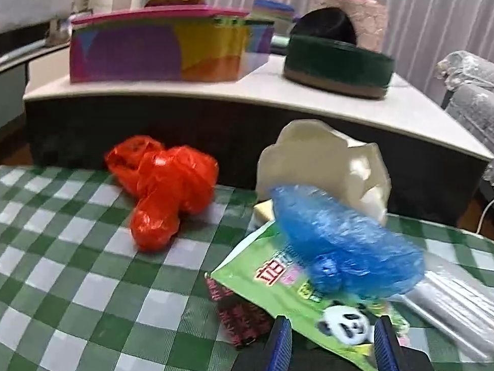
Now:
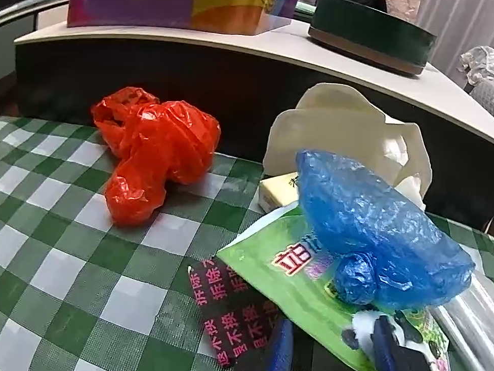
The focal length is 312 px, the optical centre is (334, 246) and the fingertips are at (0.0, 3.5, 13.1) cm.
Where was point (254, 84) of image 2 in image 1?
[241, 124]
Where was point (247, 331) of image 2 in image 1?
[253, 318]
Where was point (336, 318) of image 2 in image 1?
[310, 314]
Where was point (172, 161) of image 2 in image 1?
[183, 196]
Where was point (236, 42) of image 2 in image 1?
[221, 91]
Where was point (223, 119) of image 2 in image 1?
[219, 157]
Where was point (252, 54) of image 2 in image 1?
[236, 101]
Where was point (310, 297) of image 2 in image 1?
[288, 300]
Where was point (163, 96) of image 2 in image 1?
[168, 142]
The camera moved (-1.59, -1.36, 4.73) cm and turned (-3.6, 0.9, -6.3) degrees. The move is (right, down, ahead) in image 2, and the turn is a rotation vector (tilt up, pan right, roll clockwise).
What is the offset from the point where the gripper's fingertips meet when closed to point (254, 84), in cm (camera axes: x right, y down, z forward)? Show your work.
Match in image 1: (241, 124)
Lens distortion: too large to triangulate
Depth by eye ≈ 21.7 cm
Right of the camera ≈ -6.3 cm
Down from the camera ≈ -12.7 cm
Offset = (right, down, depth) - fingertips = (-6.3, -12.7, 21.7) - (0.0, 3.5, 13.1) = (-6.3, -16.2, 8.6) cm
Between the fingers? no
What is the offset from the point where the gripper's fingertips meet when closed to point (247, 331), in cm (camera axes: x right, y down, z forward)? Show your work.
Match in image 1: (253, 318)
Lens distortion: small
Without the rotation = (253, 318) rotated by (3.6, -0.9, 6.3) degrees = (242, 288)
Shift in y = 288 - 331 = -43 px
Pixels from centre = 288 - 246 = 42 px
Depth = (focal length × move down - pixels from centre × move ahead) / shift = (312 × (-1.36) - 42 × 4.73) / (-43) = (-424.32 - 198.66) / (-43) = -622.98 / (-43) = 14.5 cm
Right of the camera ≈ -4.3 cm
Down from the camera ≈ 4.2 cm
Offset = (right, down, depth) - fingertips = (-4.3, 4.2, 14.5) - (0.0, 3.5, 13.1) = (-4.3, 0.7, 1.4) cm
Between the fingers? maybe
